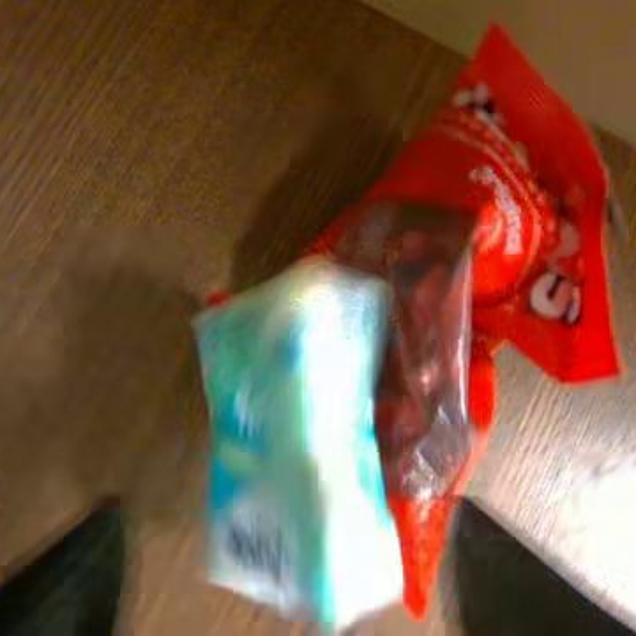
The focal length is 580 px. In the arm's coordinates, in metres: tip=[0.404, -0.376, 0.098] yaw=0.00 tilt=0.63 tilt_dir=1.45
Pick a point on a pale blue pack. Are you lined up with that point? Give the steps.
Pale blue pack: pixel (294, 440)
Going straight down, the gripper lands at: (268, 495)
Error right in the picture ≈ 0.006 m
Error up in the picture ≈ 0.013 m
Picture right, in the arm's axes = (cos(yaw), sin(yaw)) = (cos(0.00), sin(0.00)) = (1.000, 0.000)
Picture up, in the arm's axes = (-sin(yaw), cos(yaw)) = (0.000, 1.000)
Move = error right × picture right + error up × picture up = 0.006 × (1.000, 0.000) + 0.013 × (0.000, 1.000) = (0.006, 0.013) m
Target = tip + move = (0.404, -0.376) + (0.006, 0.013) = (0.410, -0.363) m
Length of the move = √(0.006² + 0.013²) = 0.014 m
Lined up (within 0.02 m)? 0.014 < 0.02, so yes
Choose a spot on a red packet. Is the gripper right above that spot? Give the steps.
Red packet: pixel (511, 265)
Going straight down, the gripper lands at: (268, 495)
Error right in the picture ≈ 0.071 m
Error up in the picture ≈ 0.063 m
Picture right, in the arm's axes = (cos(yaw), sin(yaw)) = (cos(0.00), sin(0.00)) = (1.000, 0.000)
Picture up, in the arm's axes = (-sin(yaw), cos(yaw)) = (0.000, 1.000)
Move = error right × picture right + error up × picture up = 0.071 × (1.000, 0.000) + 0.063 × (0.000, 1.000) = (0.071, 0.063) m
Target = tip + move = (0.404, -0.376) + (0.071, 0.063) = (0.475, -0.313) m
Length of the move = √(0.071² + 0.063²) = 0.095 m
Lined up (within 0.02 m)? 0.095 ≥ 0.02, so no
